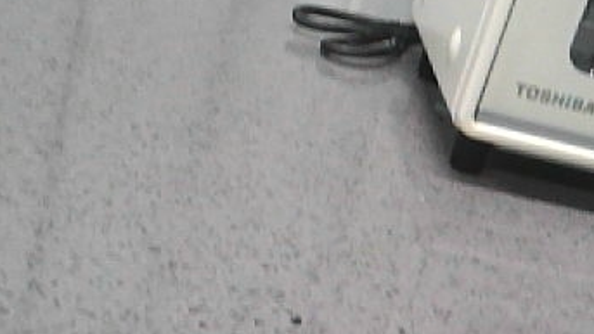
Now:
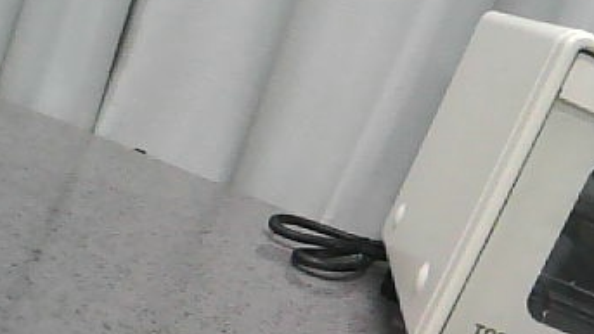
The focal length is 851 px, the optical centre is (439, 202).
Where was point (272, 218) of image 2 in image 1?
[295, 10]
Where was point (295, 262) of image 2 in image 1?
[324, 52]
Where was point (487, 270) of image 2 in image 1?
[524, 23]
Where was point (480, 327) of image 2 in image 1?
[522, 86]
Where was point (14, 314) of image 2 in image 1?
[37, 121]
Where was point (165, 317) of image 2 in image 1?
[194, 114]
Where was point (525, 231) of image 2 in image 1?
out of view
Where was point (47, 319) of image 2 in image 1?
[72, 124]
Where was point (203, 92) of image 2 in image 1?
out of view
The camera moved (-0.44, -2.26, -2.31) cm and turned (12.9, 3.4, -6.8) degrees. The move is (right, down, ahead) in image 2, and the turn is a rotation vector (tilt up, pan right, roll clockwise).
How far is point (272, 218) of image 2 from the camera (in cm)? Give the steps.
Match in image 1: (295, 10)
Lens distortion: small
Corrected for the turn = (295, 10) rotated by (-12.9, -3.4, 6.8) degrees = (259, 185)
Parallax in y = 185 - 218 = -33 px
Pixels from centre = 185 - 202 = -17 px
Depth = (focal length * move down - pixels from centre * move ahead) / parallax = (851 * (-2.26) - (-17) * (-2.31)) / (-33) = (-1923.26 - 39.27) / (-33) = -1962.53 / (-33) = 59.5 cm
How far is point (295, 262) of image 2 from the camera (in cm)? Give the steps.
Match in image 1: (324, 52)
Lens distortion: small
Corrected for the turn = (324, 52) rotated by (-12.9, -3.4, 6.8) degrees = (281, 229)
Parallax in y = 229 - 262 = -33 px
Pixels from centre = 229 - 202 = 27 px
Depth = (focal length * move down - pixels from centre * move ahead) / parallax = (851 * (-2.26) - 27 * (-2.31)) / (-33) = (-1923.26 - (-62.37)) / (-33) = -1860.89 / (-33) = 56.4 cm
